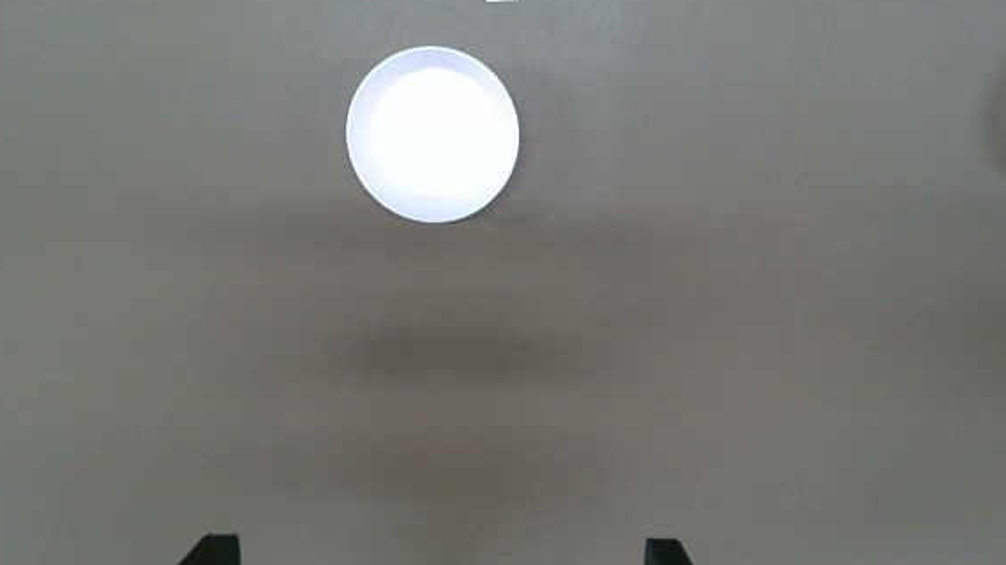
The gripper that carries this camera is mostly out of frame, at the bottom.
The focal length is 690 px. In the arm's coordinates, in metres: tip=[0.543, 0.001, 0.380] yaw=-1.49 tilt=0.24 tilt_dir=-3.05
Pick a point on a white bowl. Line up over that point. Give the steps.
White bowl: at (433, 133)
Going straight down, the gripper lands at: (472, 213)
Error right in the image: about -0.027 m
Error up in the image: about 0.061 m
Image right, in the arm's axes = (cos(yaw), sin(yaw)) = (cos(-1.49), sin(-1.49)) = (0.081, -0.997)
Image up, in the arm's axes = (-sin(yaw), cos(yaw)) = (0.997, 0.081)
Move = error right * image right + error up * image up = -0.027 * (0.081, -0.997) + 0.061 * (0.997, 0.081) = (0.059, 0.032) m
Target = tip + move = (0.543, 0.001) + (0.059, 0.032) = (0.602, 0.033) m
Distance to move = sqrt(0.059^2 + 0.032^2) = 0.067 m
Lined up to begin with (within 0.02 m)? 0.067 >= 0.02, so no
